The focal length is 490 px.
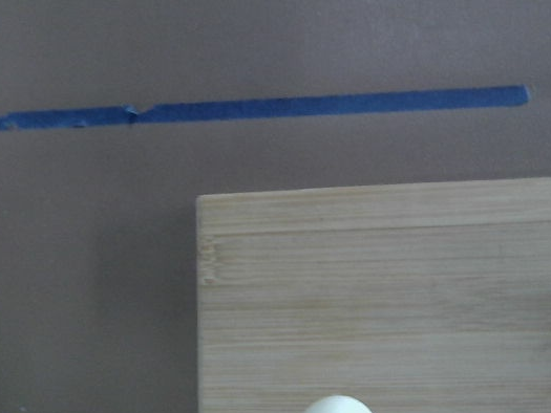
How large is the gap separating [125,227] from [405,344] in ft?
0.483

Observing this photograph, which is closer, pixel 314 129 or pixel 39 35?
pixel 314 129

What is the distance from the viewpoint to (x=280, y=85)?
0.820ft

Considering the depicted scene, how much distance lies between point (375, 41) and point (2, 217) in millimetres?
214

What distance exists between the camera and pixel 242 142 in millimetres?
248

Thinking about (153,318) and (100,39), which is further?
(100,39)

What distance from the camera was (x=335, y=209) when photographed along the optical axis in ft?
0.725

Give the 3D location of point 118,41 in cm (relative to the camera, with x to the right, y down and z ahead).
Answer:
(-8.4, -8.8, 26.4)

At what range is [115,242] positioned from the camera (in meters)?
0.248

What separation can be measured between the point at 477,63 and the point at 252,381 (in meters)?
0.187

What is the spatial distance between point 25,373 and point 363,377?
16.8 cm

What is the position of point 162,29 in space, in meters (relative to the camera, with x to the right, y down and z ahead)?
(-0.060, -0.094, 0.262)

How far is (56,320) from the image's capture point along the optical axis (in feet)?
0.809

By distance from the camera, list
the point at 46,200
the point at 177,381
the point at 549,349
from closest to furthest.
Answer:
1. the point at 549,349
2. the point at 177,381
3. the point at 46,200

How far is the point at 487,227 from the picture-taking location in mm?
212

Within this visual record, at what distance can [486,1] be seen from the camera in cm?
24.4

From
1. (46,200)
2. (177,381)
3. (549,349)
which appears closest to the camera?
(549,349)

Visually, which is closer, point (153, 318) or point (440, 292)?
point (440, 292)

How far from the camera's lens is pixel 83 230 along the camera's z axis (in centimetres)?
25.1

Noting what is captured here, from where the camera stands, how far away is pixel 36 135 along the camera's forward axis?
0.858 ft

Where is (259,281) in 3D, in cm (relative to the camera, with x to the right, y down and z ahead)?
(-0.7, 3.4, 21.9)

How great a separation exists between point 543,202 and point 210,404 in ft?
0.564

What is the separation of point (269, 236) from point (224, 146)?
2.24 inches
